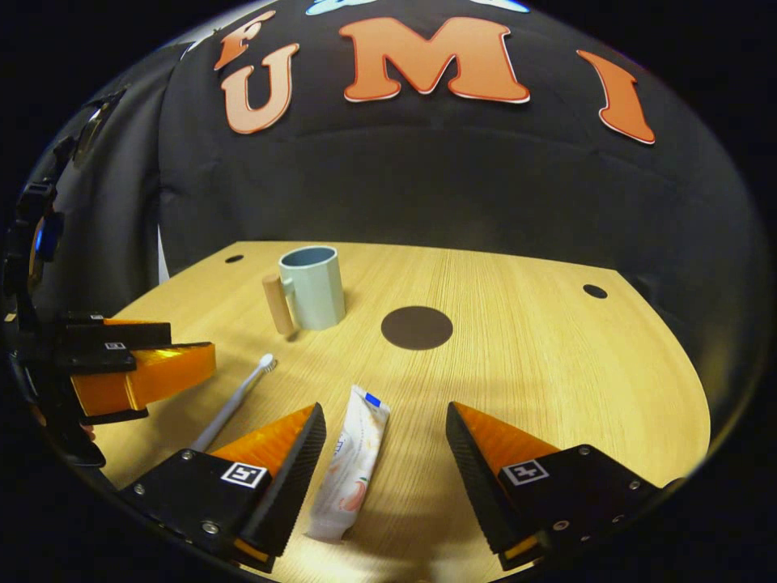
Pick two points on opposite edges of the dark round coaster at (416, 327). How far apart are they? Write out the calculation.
Actual size ≈ 9.1 cm
Edge pixels: (381, 328), (452, 328)
Apparent size = 452 - 381 = 71 px
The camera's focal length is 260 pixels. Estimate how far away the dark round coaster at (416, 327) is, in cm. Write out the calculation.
Depth = focal length · actual size / apparent size = 260 · 9.1 / 71 = 33.3 cm
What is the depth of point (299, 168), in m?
0.522
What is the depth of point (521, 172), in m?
0.375
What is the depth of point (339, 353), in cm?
29.3
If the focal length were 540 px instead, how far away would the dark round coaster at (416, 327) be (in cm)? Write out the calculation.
Depth = focal length · actual size / apparent size = 540 · 9.1 / 71 = 69.2 cm
